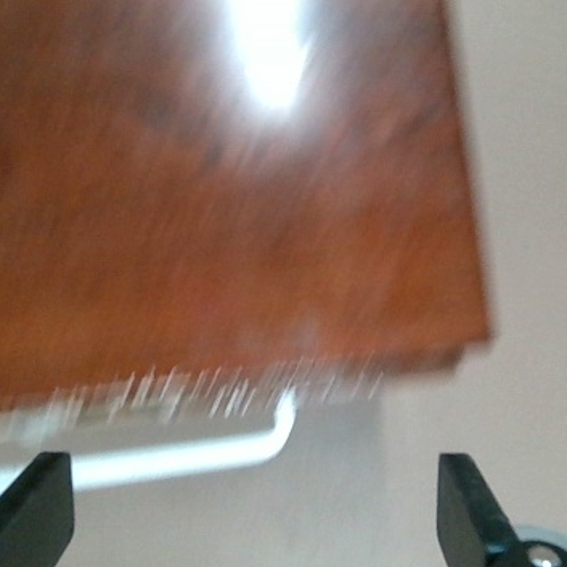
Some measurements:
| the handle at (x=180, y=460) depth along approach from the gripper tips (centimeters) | 28.8 |
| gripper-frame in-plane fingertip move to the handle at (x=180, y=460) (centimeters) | left by 7.4 / down by 11.9 |
